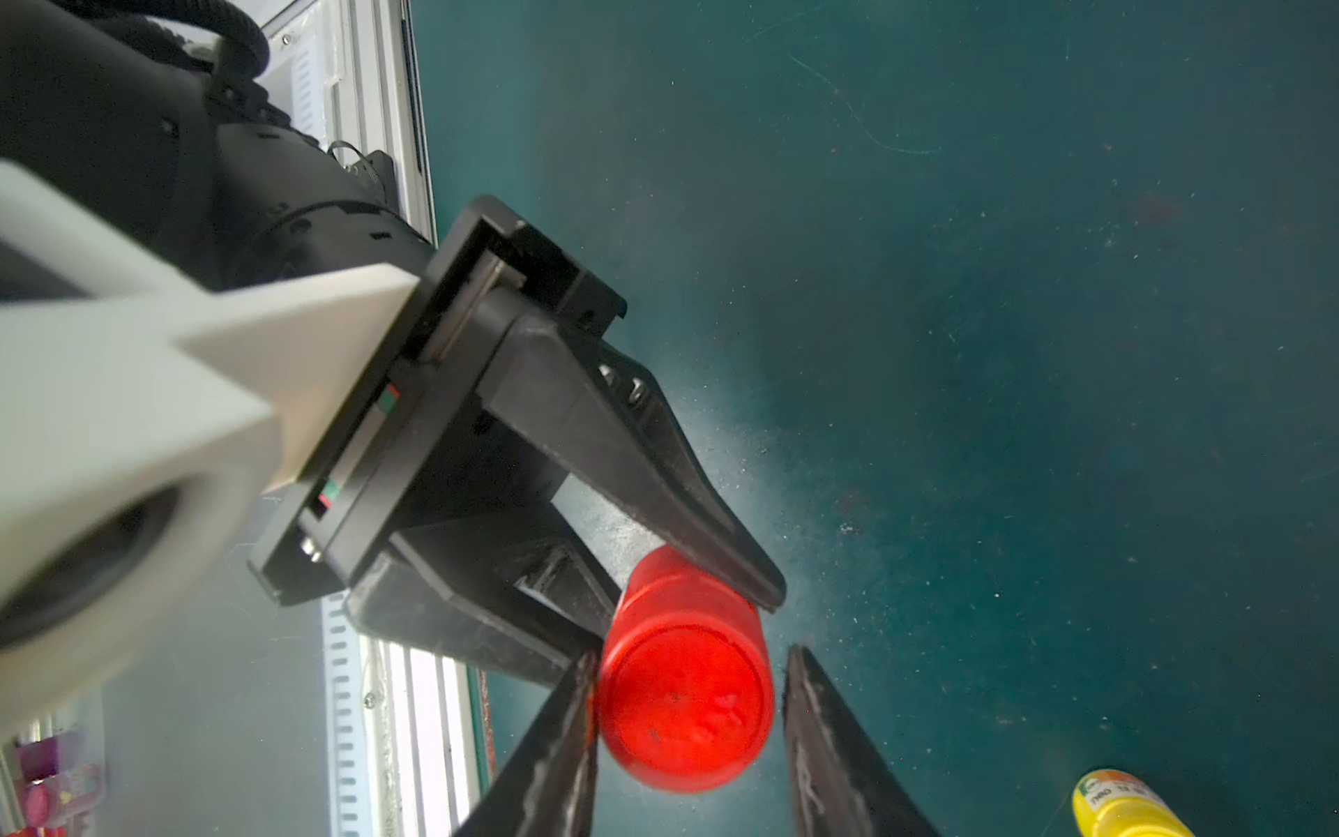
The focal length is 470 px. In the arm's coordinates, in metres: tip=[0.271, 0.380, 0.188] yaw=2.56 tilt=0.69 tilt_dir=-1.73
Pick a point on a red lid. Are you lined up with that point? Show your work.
Red lid: pixel (684, 706)
Spot straight below the gripper: (683, 677)
Gap right in the image ≈ 0.004 m
Gap up in the image ≈ 0.001 m
Image right, in the arm's axes = (cos(yaw), sin(yaw)) = (cos(2.56), sin(2.56)) = (-0.836, 0.549)
Image up, in the arm's axes = (-sin(yaw), cos(yaw)) = (-0.549, -0.836)
Move = gap right × image right + gap up × image up = 0.004 × (-0.836, 0.549) + 0.001 × (-0.549, -0.836) = (-0.004, 0.001) m
Goal = tip + move = (0.271, 0.380) + (-0.004, 0.001) = (0.267, 0.381) m
Length of the move = √((-0.004)² + 0.001²) = 0.004 m
Lined up (within 0.02 m)? 0.004 < 0.02, so yes
